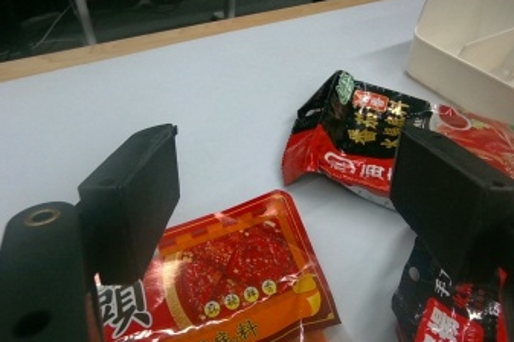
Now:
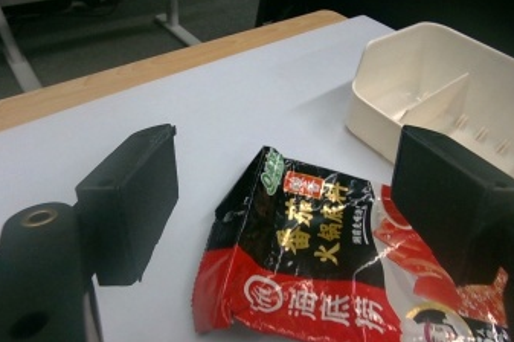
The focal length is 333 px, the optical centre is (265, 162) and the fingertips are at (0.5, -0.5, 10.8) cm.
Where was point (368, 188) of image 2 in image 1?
[427, 106]
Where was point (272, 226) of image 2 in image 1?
[344, 125]
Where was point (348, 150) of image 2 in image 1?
[407, 88]
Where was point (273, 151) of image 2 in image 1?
[345, 74]
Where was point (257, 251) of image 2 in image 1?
[333, 136]
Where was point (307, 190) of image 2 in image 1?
[373, 104]
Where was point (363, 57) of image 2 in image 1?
[426, 3]
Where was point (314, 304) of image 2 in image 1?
[381, 173]
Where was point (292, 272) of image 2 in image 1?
[362, 153]
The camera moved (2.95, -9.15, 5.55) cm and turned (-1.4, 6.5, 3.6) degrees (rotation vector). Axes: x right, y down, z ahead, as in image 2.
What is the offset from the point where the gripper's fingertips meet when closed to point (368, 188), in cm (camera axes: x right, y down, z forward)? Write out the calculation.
Same point in image 1: (427, 106)
Lens distortion: small
Without the rotation = (427, 106) rotated by (1.4, -6.5, -3.6) degrees = (379, 92)
Shift in y = 92 - 188 = -96 px
Pixels from centre = 92 - 162 = -70 px
Depth = (focal length × move down - pixels from centre × move ahead) / shift = (333 × (-9.15) - (-70) × 5.55) / (-96) = (-3046.95 - (-388.5)) / (-96) = -2658.45 / (-96) = 27.7 cm
Right of the camera = (x - centre x) × depth / focal length = (368 - 265) × 27.7 / 333 = 8.6 cm
Down from the camera = (y - centre y) × depth / focal length = (188 - 162) × 27.7 / 333 = 2.2 cm
Offset = (right, down, depth) - fingertips = (8.6, 2.2, 27.7) - (0.5, -0.5, 10.8) = (8.1, 2.7, 16.9) cm
Would the fingertips close on that exact spot? no
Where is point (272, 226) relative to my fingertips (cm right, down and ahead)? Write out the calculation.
Same point in image 1: (344, 125)
Lens distortion: small
Without the rotation = (344, 125) rotated by (1.4, -6.5, -3.6) degrees = (303, 114)
Shift in y = 114 - 226 = -112 px
Pixels from centre = 114 - 162 = -48 px
Depth = (focal length × move down - pixels from centre × move ahead) / shift = (333 × (-9.15) - (-48) × 5.55) / (-112) = (-3046.95 - (-266.4)) / (-112) = -2780.55 / (-112) = 24.8 cm
Right of the camera = (x - centre x) × depth / focal length = (272 - 265) × 24.8 / 333 = 0.5 cm
Down from the camera = (y - centre y) × depth / focal length = (226 - 162) × 24.8 / 333 = 4.8 cm
Offset = (right, down, depth) - fingertips = (0.5, 4.8, 24.8) - (0.5, -0.5, 10.8) = (0.0, 5.3, 14.0) cm
Would the fingertips close on that exact spot? no
